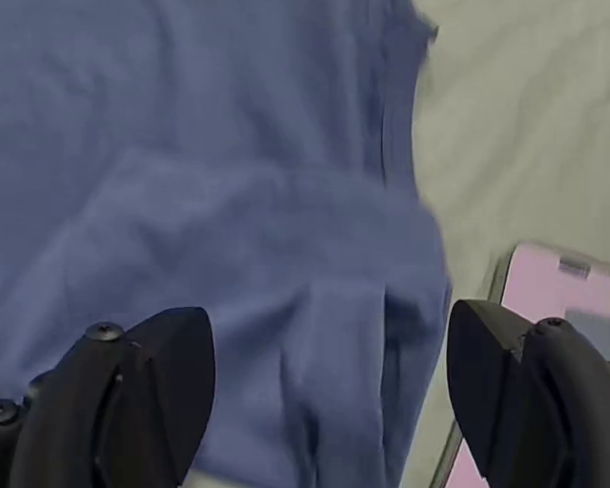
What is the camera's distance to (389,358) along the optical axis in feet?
0.622

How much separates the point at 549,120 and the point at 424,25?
0.381ft

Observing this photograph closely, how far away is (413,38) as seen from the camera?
0.883 ft

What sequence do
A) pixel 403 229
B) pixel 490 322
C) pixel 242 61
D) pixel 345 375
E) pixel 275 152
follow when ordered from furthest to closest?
pixel 242 61
pixel 275 152
pixel 403 229
pixel 345 375
pixel 490 322

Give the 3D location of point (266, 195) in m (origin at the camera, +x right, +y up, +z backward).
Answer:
(-0.019, 0.023, -0.210)

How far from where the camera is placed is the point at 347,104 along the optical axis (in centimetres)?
24.9

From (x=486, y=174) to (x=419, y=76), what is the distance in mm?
91

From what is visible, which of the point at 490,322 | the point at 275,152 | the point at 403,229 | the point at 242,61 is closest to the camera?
the point at 490,322

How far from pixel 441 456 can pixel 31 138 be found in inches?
11.36

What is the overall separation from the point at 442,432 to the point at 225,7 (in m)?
0.329

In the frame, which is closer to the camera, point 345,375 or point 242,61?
point 345,375

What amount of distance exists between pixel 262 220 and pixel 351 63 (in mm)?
136

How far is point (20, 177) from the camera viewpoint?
8.75 inches

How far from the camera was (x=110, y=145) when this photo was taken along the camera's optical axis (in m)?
0.238

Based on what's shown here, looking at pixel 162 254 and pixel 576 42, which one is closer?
pixel 162 254

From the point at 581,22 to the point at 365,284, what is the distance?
1.205 feet

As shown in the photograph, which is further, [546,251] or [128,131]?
[128,131]

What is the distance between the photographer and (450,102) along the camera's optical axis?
263 mm

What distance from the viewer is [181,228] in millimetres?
200

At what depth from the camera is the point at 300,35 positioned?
0.290 meters

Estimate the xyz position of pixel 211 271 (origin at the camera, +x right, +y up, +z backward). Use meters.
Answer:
(-0.043, -0.014, -0.197)

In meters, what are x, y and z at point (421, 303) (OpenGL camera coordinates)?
(0.052, -0.029, -0.191)

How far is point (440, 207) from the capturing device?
0.744 ft
